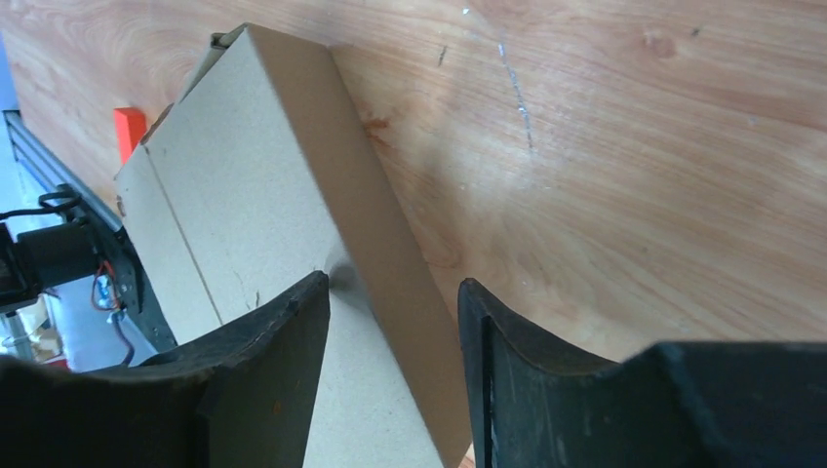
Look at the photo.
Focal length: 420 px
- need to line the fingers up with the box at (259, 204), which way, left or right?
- My answer: left.
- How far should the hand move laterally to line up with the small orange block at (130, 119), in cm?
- About 20.9 centimeters left, I think.
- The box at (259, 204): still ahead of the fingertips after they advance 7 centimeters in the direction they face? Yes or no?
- No
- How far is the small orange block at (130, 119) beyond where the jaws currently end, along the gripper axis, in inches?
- Approx. 7.4 inches.
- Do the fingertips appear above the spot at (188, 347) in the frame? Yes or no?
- Yes.
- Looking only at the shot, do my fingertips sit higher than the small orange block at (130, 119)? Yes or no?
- No.
